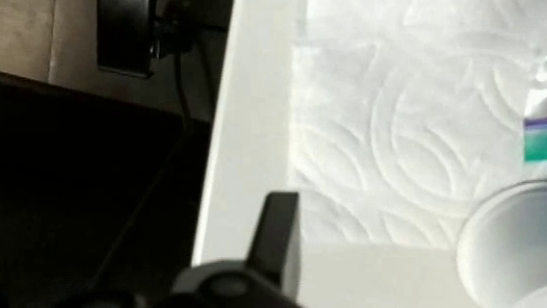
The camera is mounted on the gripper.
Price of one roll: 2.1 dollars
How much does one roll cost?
2.1 dollars

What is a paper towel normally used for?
It is normally used for wiping up spills and drying things.

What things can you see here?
A white table, an embossed paper towel, part of a round pale container, a partly visible item with teal and purple on it, a dark cable, and black gripper parts.

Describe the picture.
A robot's or hand-held gripper's camera looks down at the edge of a white table with an embossed white sheet and a round container on it, beside a dark area with a cable.

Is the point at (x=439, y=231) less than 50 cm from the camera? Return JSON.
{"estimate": true}

